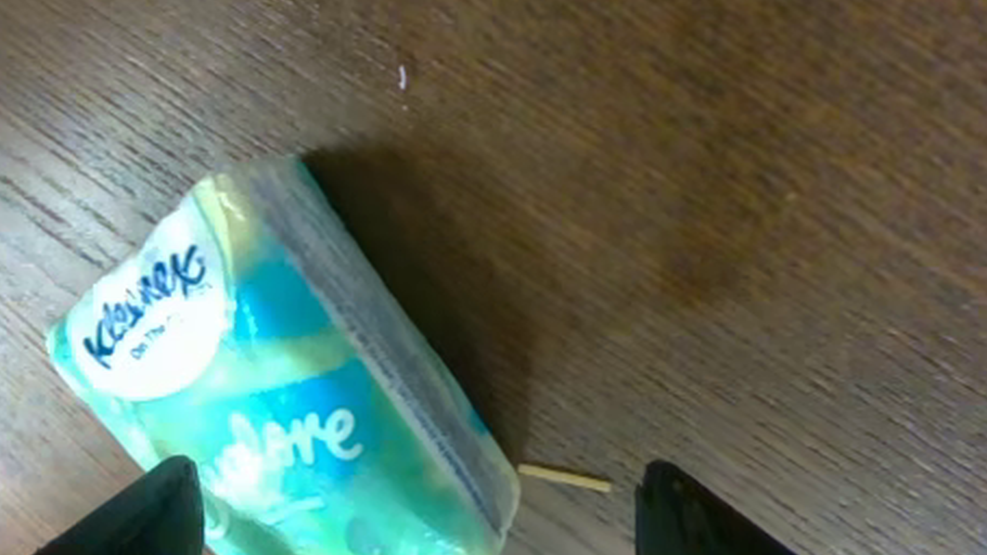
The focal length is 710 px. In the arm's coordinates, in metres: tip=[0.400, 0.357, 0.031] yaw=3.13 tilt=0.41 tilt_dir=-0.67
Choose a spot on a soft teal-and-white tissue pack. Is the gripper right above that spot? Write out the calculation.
Soft teal-and-white tissue pack: at (241, 352)
Spot straight below the gripper: (448, 446)
Gap right in the image ≈ -0.028 m
Gap up in the image ≈ 0.017 m
Image right, in the arm's axes = (cos(yaw), sin(yaw)) = (cos(3.13), sin(3.13)) = (-1.000, 0.012)
Image up, in the arm's axes = (-sin(yaw), cos(yaw)) = (-0.012, -1.000)
Move = gap right · image right + gap up · image up = -0.028 · (-1.000, 0.012) + 0.017 · (-0.012, -1.000) = (0.028, -0.017) m
New position = tip + move = (0.400, 0.357) + (0.028, -0.017) = (0.428, 0.340) m
Distance to move = √(0.028² + (-0.017)²) = 0.033 m
Lined up (within 0.02 m)? 0.033 ≥ 0.02, so no
